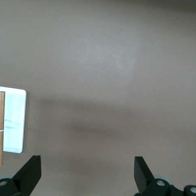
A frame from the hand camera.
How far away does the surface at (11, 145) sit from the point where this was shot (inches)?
22.8 in
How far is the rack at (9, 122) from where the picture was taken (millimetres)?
566 mm
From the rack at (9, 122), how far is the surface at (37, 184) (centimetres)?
27.1 cm
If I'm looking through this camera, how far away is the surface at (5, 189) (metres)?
0.097 m
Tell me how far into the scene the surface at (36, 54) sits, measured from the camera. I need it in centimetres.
53.9 cm
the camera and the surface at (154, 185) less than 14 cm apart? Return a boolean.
true
